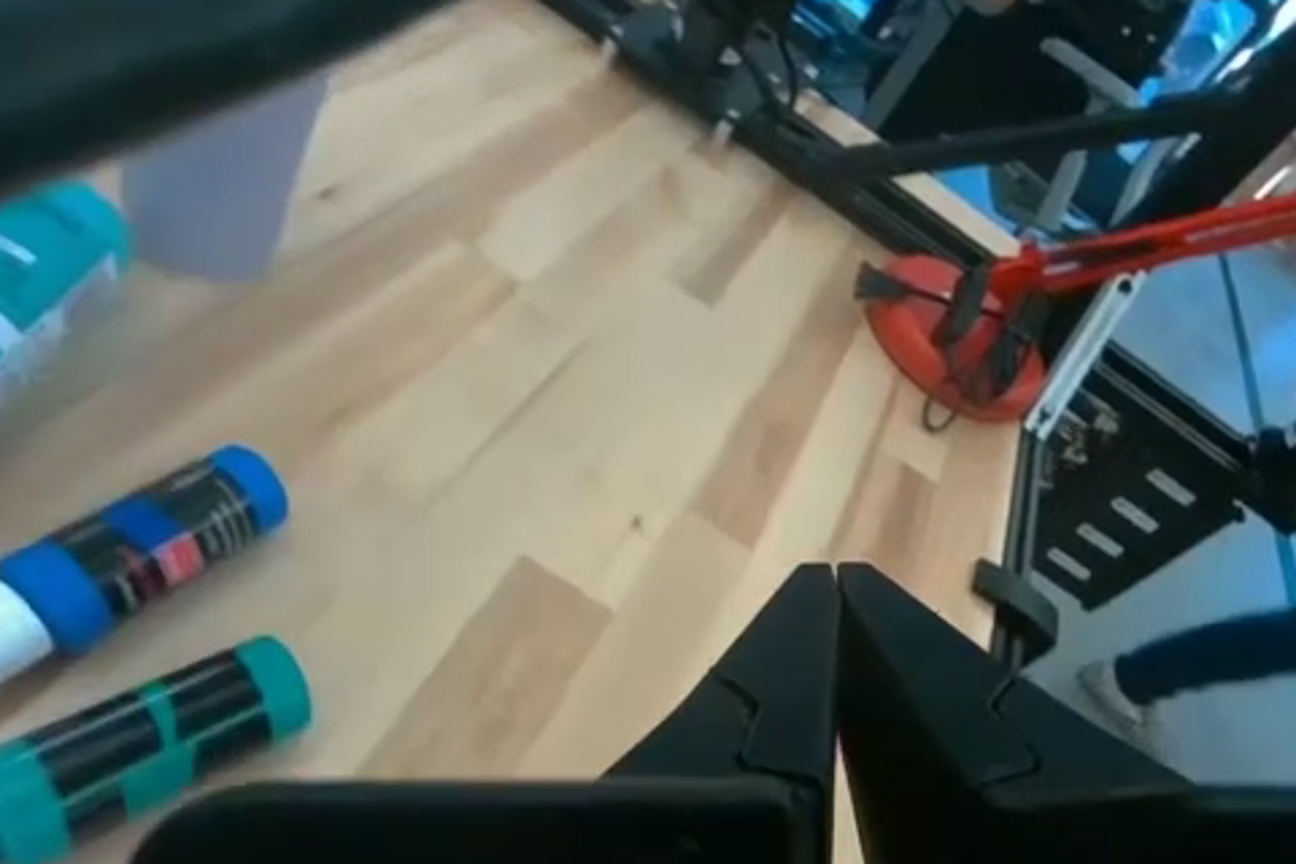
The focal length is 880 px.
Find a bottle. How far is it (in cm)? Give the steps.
Pixel: (106, 565)
Opposite edges: (73, 522), (122, 618)
Size in pixels = √((122 − 73)² + (618 − 522)²) = 108 px
Actual size ≈ 3.2 cm
Depth = focal length × actual size / size in pixels = 880 × 3.2 / 108 = 26.1 cm
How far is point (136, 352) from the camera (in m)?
0.338
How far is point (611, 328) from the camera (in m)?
0.485
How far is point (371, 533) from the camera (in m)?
0.340
